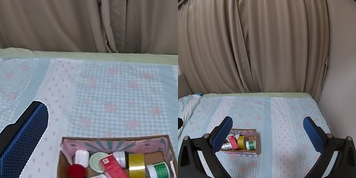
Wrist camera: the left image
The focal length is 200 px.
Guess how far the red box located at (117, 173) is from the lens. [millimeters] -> approximately 506 millimeters
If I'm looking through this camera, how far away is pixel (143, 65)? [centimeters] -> approximately 94.1 centimeters
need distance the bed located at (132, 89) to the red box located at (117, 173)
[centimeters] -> approximately 42.2 centimeters
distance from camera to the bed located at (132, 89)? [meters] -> approximately 0.839 meters
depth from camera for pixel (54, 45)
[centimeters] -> approximately 107.6 centimeters
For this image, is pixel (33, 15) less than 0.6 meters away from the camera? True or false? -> false
